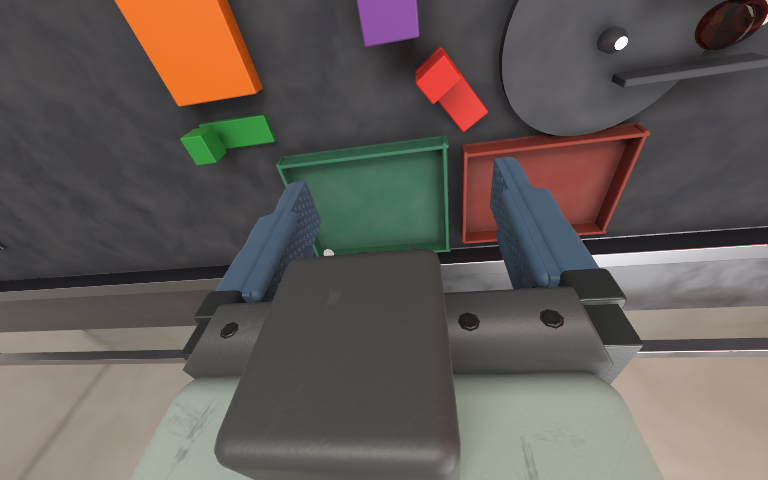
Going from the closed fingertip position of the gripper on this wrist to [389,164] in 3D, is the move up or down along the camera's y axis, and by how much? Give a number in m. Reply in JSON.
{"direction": "up", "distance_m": 0.076}

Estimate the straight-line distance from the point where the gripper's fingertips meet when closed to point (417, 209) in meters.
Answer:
0.287

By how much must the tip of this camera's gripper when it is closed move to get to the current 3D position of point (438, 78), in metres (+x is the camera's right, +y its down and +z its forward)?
(0.044, -0.129, 0.123)

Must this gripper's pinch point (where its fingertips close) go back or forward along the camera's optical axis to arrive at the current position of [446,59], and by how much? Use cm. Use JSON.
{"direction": "forward", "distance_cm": 11.2}

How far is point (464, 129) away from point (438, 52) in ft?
0.304

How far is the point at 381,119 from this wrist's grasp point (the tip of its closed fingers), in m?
0.235

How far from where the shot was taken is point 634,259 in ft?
1.434

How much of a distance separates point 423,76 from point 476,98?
0.266 ft

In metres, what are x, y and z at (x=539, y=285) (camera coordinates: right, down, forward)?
(0.049, 0.014, 0.091)

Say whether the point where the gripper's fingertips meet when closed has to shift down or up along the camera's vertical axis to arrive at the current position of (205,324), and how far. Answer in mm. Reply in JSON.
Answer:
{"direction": "down", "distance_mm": 52}

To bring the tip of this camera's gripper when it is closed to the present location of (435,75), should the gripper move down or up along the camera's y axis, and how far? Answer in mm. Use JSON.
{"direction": "up", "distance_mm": 131}

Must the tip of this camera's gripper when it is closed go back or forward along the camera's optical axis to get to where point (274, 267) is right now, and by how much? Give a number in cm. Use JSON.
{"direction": "back", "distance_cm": 4.5}

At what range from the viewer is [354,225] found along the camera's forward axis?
46.9cm

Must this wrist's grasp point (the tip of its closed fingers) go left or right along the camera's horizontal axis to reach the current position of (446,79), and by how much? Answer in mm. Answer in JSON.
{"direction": "right", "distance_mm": 52}

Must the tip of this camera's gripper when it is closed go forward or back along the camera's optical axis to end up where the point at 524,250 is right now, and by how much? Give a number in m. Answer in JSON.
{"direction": "back", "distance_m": 0.060}

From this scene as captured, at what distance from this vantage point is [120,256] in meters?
0.566

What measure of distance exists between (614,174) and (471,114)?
0.212m

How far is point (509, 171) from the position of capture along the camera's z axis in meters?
0.128

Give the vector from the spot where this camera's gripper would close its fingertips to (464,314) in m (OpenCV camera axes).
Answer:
(0.011, 0.043, -0.087)

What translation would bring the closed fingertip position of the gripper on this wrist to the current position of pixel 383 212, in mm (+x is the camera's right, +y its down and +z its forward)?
(-9, -17, 291)
